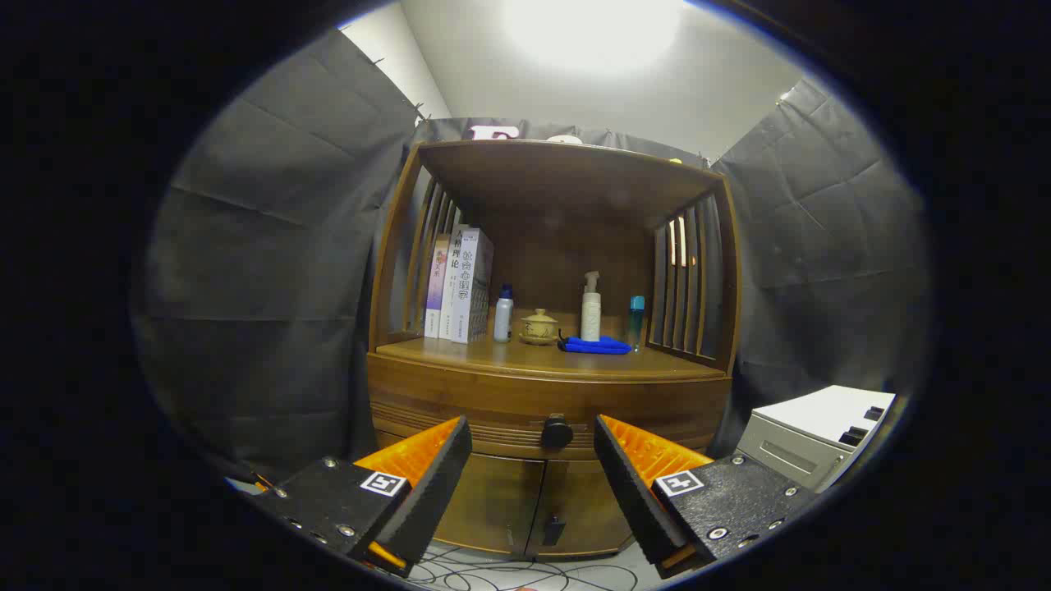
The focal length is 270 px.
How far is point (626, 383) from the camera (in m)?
0.316
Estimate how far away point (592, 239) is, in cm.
68.8
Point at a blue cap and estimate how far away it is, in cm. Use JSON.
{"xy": [506, 292], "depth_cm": 56.5}
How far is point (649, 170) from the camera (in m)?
0.372
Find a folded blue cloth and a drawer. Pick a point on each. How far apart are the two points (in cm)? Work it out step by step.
Folded blue cloth: at (594, 347), depth ≈ 50.8 cm
Drawer: at (493, 407), depth ≈ 31.3 cm
Difference across the image ≈ 17.7 cm
Depth difference = 50.8 - 31.3 = 19.5 cm
Straight-line distance = √(difference across the image² + depth difference²) = √(17.7² + 19.5²) = 26.3 cm
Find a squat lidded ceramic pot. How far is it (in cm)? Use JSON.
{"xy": [539, 327], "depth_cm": 55.9}
